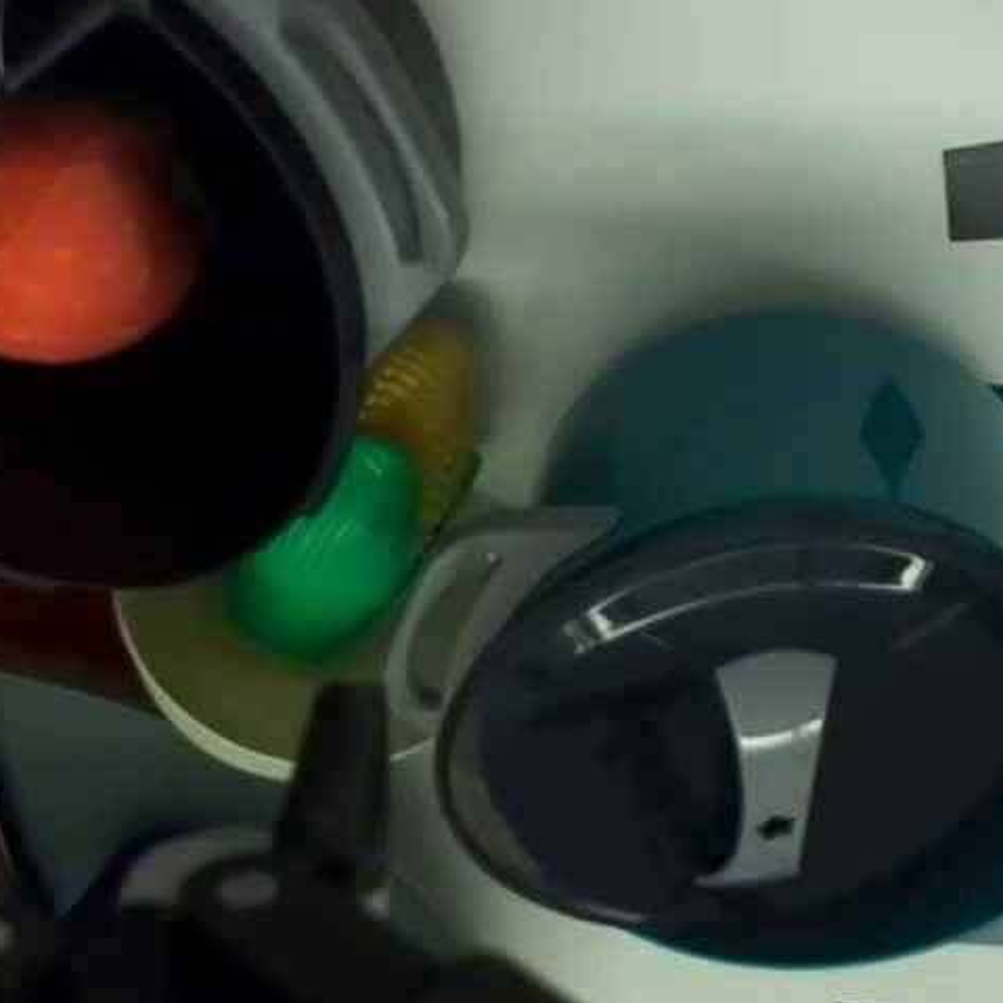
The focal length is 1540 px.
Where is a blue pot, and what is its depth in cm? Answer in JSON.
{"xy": [800, 759], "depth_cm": 25.4}
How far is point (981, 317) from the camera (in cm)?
30.8
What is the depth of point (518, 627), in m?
0.25
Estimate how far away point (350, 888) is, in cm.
12.3
